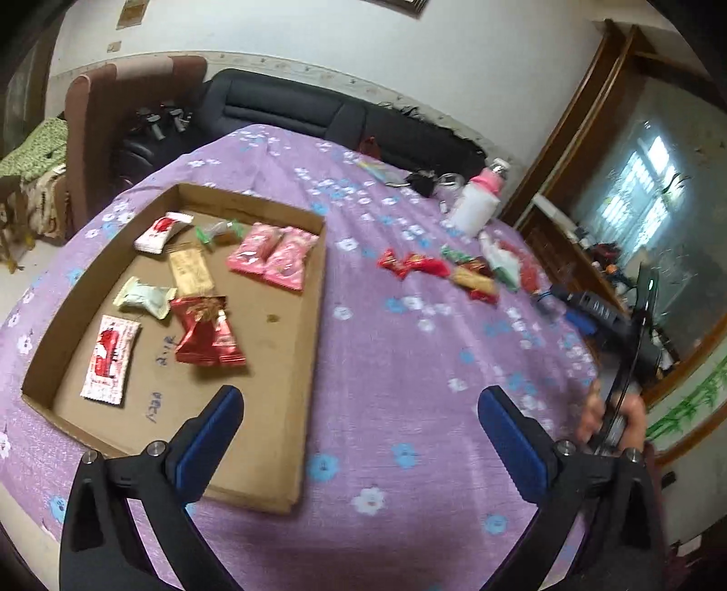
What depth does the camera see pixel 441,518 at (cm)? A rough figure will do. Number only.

17

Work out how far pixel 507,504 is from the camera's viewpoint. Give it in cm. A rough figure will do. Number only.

19

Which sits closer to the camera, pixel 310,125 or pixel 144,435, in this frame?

pixel 144,435

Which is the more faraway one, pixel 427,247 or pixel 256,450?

pixel 427,247

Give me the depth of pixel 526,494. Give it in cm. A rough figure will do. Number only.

6

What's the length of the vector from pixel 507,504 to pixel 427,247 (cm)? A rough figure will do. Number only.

39

